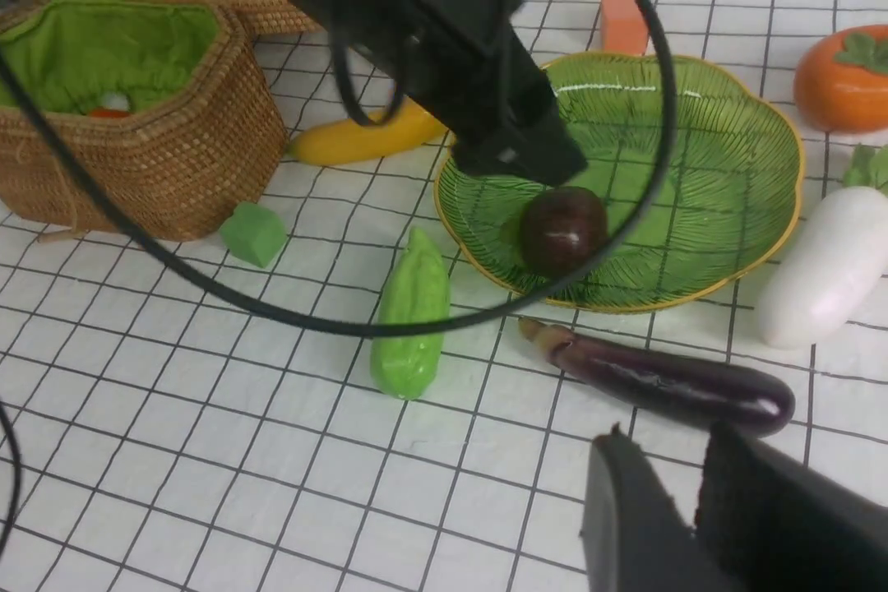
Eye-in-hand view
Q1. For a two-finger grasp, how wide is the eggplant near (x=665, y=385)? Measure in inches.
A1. Approximately 1.4 in.

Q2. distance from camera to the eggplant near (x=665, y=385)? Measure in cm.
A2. Approximately 44.1 cm.

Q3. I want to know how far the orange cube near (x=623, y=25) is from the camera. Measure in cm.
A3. Approximately 62.4 cm.

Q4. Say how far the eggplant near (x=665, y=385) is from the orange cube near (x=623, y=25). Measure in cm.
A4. Approximately 33.7 cm.

